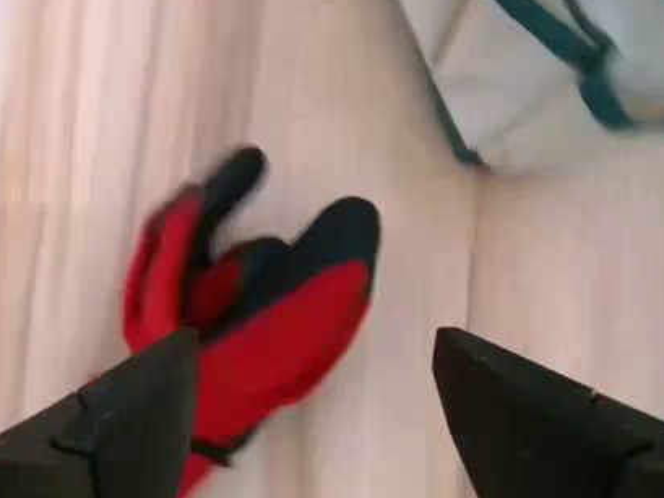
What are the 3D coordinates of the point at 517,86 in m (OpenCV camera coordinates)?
(0.065, -0.058, 0.197)

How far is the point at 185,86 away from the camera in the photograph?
25.2 cm

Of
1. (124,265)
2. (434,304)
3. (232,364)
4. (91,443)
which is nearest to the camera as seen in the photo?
(91,443)

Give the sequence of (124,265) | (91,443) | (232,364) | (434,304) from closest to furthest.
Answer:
(91,443), (232,364), (124,265), (434,304)

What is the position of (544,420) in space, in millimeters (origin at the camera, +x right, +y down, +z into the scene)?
(28, 23, 72)

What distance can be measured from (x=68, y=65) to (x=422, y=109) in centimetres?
17.5

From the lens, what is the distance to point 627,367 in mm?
277

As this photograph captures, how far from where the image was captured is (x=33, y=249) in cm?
23.2

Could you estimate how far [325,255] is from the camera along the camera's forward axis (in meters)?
0.185

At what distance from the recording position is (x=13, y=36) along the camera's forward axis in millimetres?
239

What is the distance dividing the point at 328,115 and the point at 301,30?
0.151 ft

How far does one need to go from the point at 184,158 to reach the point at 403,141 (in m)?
0.108

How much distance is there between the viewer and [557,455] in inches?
2.77

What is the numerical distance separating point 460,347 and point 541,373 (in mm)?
15

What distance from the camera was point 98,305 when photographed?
23.5cm

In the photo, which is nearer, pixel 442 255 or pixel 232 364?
pixel 232 364

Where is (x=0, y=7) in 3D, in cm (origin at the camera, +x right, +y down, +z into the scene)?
(-16.0, -11.8, 24.0)

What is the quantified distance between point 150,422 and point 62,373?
0.611 ft

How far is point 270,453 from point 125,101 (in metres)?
0.182

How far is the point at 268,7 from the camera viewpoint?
26.3 centimetres

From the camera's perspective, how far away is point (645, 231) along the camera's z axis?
0.286 m

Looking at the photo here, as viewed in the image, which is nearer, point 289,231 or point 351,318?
point 351,318
